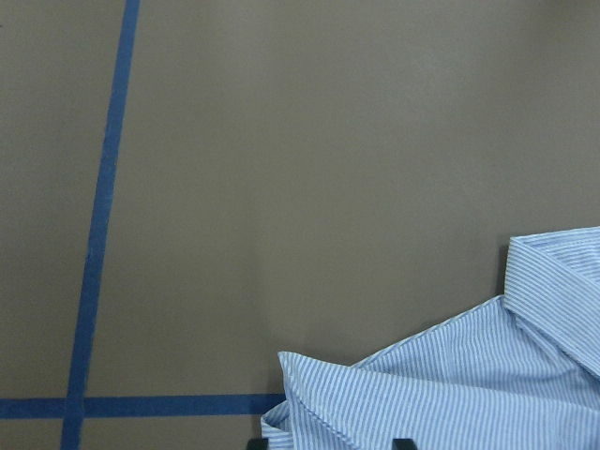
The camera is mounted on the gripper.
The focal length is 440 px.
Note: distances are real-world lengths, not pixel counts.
Euclidean point (417, 208)–point (207, 289) = 13.3 cm
Euclidean point (468, 115)–point (123, 59) = 23.1 cm
Euclidean point (502, 131)–point (531, 328) = 12.9 cm
front-most of point (294, 428), point (502, 131) = point (294, 428)
